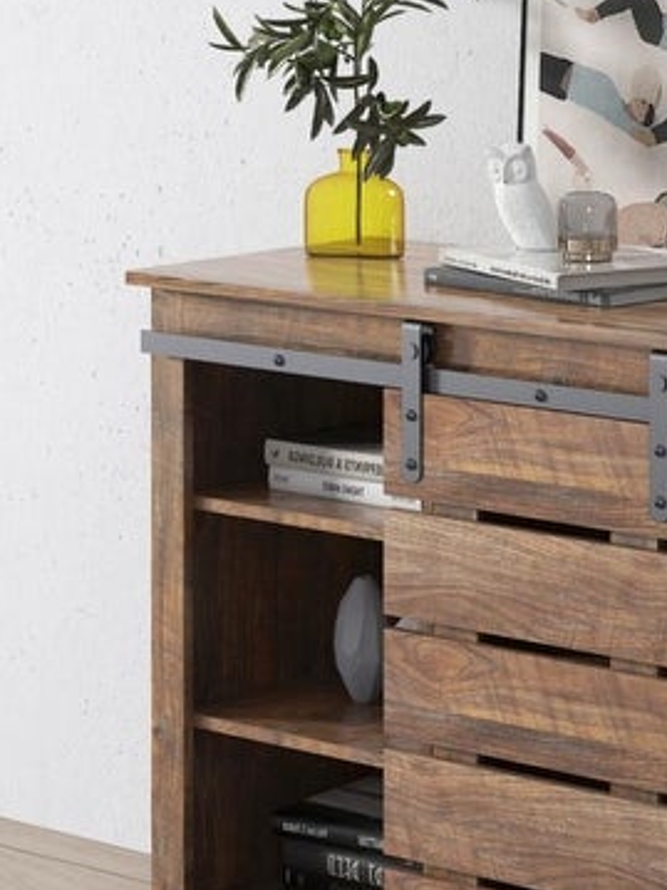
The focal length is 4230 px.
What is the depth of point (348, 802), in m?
5.144
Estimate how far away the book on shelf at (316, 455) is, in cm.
491.5
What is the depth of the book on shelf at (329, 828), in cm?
506.8
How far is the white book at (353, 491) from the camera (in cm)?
488.8
